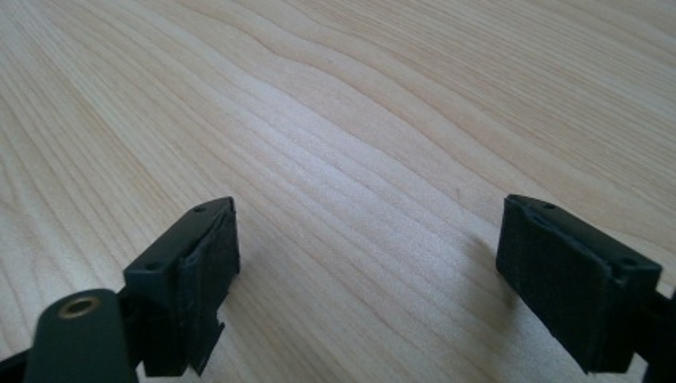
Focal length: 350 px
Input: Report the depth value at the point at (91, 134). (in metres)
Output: 0.125 metres.
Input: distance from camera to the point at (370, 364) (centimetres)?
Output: 9.0 centimetres.
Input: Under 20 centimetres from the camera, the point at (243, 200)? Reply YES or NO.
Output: YES.
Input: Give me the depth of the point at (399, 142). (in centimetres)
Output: 12.5 centimetres.
